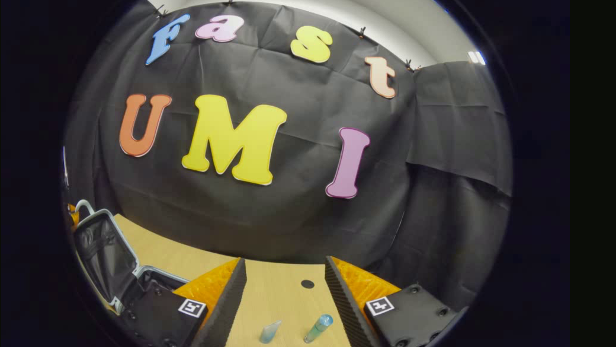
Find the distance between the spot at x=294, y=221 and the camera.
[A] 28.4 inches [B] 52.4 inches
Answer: A
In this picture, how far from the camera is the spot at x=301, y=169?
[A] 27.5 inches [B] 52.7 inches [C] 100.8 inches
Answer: A
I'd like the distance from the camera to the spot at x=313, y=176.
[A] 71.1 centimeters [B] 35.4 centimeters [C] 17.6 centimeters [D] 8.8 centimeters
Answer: A
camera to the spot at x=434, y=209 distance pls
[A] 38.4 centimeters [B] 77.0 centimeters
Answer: B
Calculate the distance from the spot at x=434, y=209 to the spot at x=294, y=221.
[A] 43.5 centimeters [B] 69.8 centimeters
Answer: B
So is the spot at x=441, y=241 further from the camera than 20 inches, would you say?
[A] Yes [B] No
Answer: A
